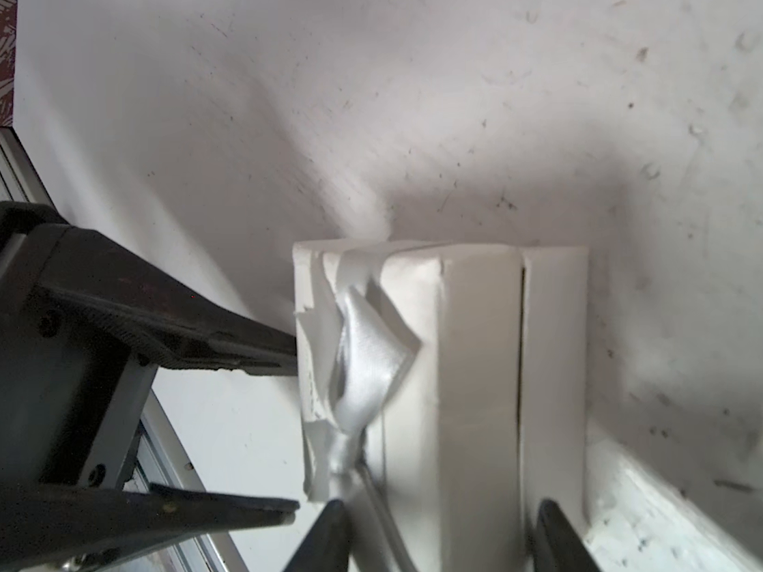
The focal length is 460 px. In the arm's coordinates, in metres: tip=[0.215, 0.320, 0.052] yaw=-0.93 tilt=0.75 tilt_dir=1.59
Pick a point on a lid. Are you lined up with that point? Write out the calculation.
Lid: pixel (453, 355)
Spot straight below the gripper: (442, 523)
Offset right in the image ≈ 0.008 m
Offset up in the image ≈ 0.036 m
Image right, in the arm's axes = (cos(yaw), sin(yaw)) = (cos(-0.93), sin(-0.93)) = (0.598, -0.802)
Image up, in the arm's axes = (-sin(yaw), cos(yaw)) = (0.802, 0.598)
Move = offset right × image right + offset up × image up = 0.008 × (0.598, -0.802) + 0.036 × (0.802, 0.598) = (0.034, 0.015) m
New position = tip + move = (0.215, 0.320) + (0.034, 0.015) = (0.249, 0.335) m
Distance to move = √(0.034² + 0.015²) = 0.037 m
Lined up (within 0.02 m)? 0.037 ≥ 0.02, so no
